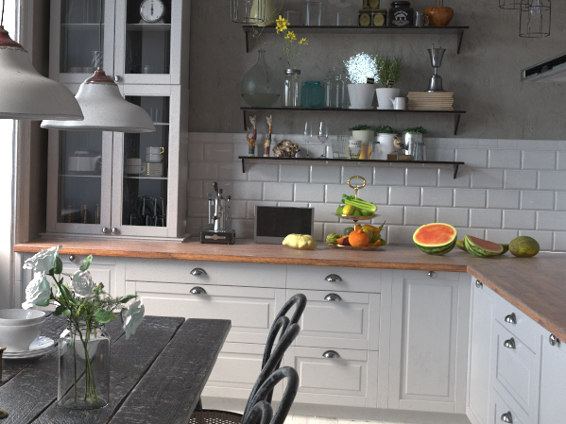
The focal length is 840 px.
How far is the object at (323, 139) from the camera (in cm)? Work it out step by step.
Edges: (324, 121), (322, 157)
Actual size: about 21.5 cm
Size in the image = sqrt((324 - 322)^2 + (157 - 121)^2) = 36 px
Depth = focal length * actual size / size in the image = 840 * 21.5 / 36 = 501.7 cm
